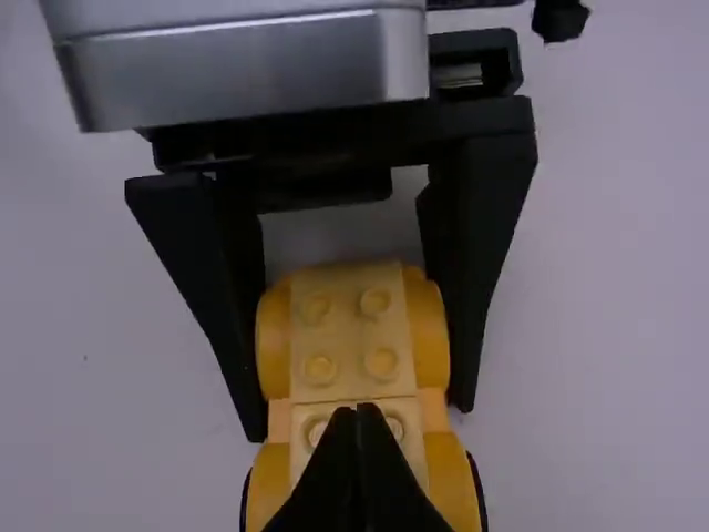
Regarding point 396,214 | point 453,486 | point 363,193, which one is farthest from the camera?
point 396,214

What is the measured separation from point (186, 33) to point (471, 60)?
7.1 cm

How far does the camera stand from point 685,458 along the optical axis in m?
0.129

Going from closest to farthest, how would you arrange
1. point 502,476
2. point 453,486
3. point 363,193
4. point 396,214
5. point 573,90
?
point 453,486
point 502,476
point 363,193
point 396,214
point 573,90

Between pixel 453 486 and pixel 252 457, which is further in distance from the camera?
pixel 252 457

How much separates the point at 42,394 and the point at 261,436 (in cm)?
8.3

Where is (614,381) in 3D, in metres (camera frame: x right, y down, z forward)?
(0.084, 0.036, 0.141)

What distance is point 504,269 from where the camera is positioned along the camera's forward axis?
16.2cm

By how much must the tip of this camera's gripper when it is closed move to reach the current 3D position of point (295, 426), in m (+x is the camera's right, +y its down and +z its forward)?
(-0.015, 0.001, 0.007)

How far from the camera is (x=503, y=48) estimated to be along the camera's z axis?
104 millimetres

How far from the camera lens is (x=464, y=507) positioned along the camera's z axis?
0.311ft

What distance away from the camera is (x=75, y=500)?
0.132 m

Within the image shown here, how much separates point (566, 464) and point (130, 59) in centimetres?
14.8

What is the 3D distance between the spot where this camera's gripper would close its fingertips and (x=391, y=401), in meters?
0.011

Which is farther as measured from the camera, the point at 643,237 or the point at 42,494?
the point at 643,237

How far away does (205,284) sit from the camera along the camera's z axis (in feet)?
0.349

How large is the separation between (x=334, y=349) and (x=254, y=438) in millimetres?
44

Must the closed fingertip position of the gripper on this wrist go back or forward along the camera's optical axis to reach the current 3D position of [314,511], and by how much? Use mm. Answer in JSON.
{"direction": "back", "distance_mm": 40}

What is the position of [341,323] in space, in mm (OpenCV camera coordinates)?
(-4, 13, 109)

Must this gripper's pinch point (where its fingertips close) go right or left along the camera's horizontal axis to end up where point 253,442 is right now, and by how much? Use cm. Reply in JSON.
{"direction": "left", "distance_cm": 3.3}

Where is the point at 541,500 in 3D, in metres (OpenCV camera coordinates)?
(0.054, 0.067, 0.126)

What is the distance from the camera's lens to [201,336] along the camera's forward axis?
155 millimetres

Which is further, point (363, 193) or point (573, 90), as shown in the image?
point (573, 90)

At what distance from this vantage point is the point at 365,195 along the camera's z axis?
0.498 ft

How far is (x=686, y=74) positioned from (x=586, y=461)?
0.630ft

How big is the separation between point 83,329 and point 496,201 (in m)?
0.150

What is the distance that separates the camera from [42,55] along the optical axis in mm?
238
